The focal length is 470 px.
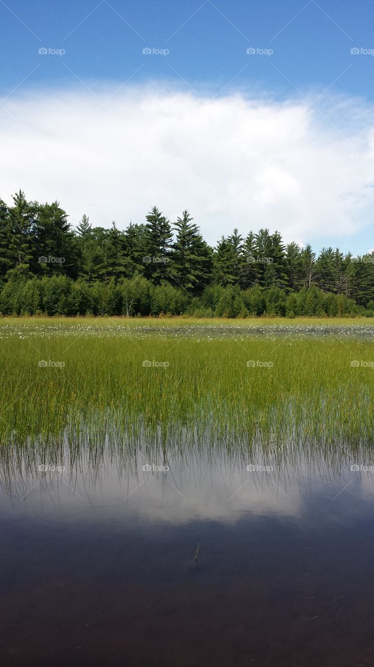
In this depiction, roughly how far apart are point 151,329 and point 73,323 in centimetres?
539

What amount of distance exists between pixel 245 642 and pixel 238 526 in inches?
56.0

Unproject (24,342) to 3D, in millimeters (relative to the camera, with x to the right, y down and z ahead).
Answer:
(-5662, 299, 16266)

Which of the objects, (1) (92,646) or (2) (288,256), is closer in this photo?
(1) (92,646)

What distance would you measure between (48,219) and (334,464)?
4774 cm

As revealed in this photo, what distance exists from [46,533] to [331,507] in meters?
2.71

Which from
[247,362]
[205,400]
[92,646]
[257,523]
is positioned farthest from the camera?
[247,362]

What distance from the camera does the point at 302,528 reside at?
420 cm

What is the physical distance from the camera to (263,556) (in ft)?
12.1

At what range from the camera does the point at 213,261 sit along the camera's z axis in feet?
198

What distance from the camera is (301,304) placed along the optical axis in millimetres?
54875

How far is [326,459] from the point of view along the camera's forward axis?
610 centimetres

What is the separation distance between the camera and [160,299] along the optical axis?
146 ft

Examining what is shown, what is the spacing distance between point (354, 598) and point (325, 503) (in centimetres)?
155

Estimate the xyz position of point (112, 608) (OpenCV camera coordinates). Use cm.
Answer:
(-48, 179, 304)

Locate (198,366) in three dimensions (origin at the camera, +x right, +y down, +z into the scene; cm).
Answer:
(29, 83, 1178)

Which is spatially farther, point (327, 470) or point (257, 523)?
point (327, 470)

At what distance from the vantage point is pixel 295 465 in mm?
5867

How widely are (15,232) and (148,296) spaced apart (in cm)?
1665

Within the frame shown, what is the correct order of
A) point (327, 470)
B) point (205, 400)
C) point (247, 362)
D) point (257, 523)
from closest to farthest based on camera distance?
point (257, 523)
point (327, 470)
point (205, 400)
point (247, 362)

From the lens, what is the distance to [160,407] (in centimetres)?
788

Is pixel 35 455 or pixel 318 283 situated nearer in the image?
pixel 35 455

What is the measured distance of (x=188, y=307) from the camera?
46375 mm
